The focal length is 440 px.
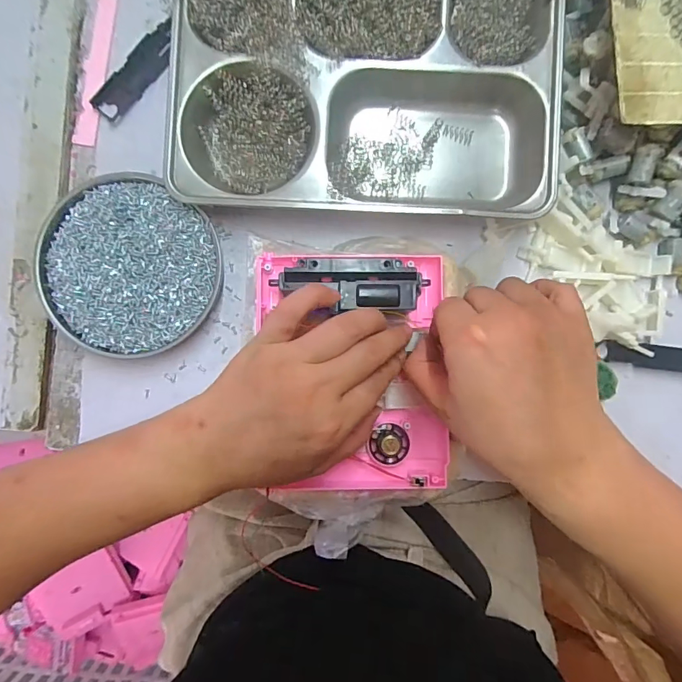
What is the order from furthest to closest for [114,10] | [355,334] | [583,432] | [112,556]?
[112,556] → [114,10] → [355,334] → [583,432]

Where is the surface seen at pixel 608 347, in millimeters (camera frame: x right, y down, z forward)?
(210, 5, 350)

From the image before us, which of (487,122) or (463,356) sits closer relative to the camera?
(463,356)

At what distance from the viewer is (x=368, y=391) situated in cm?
26.4

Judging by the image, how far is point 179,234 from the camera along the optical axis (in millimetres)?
325

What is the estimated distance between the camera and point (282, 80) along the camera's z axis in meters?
0.31

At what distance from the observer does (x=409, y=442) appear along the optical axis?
0.32 meters

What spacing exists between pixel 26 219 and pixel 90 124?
0.09 meters

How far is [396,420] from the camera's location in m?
0.32

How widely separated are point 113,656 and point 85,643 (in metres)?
0.07

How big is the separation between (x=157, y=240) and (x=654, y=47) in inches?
14.26

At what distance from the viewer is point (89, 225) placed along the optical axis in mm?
323

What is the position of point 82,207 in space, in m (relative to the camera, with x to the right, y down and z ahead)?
(-0.193, -0.100, 0.325)

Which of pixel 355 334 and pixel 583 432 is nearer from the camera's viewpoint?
pixel 583 432

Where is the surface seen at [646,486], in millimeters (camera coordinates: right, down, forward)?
(150, 71, 221)

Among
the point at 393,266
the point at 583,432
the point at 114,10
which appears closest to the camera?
the point at 583,432

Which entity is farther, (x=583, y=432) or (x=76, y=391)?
(x=76, y=391)

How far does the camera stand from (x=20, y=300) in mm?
336

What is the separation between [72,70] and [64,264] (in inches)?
6.16

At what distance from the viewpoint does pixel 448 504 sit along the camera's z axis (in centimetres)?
40.2

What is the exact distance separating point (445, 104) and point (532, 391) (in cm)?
24.7

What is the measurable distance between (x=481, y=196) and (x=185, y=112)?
23.4 cm

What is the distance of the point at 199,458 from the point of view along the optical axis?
0.814ft
